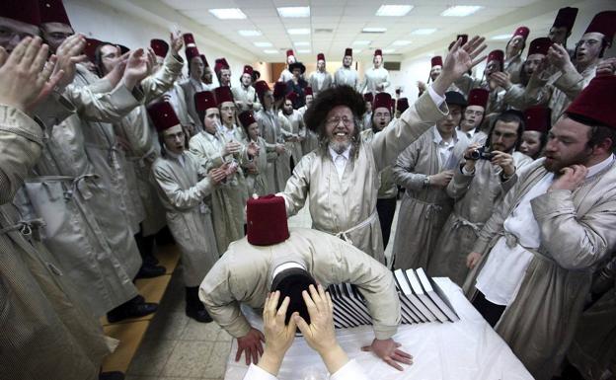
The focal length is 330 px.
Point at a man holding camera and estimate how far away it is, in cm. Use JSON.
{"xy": [477, 193], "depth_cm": 193.8}
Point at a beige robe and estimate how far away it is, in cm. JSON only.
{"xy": [316, 260], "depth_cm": 116.5}
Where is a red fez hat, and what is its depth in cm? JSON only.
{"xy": [267, 220], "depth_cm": 113.0}
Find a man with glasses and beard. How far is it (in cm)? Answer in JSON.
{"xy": [357, 159], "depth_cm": 163.7}
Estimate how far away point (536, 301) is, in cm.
139.0
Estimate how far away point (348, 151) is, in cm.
165.9
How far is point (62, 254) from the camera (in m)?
1.427
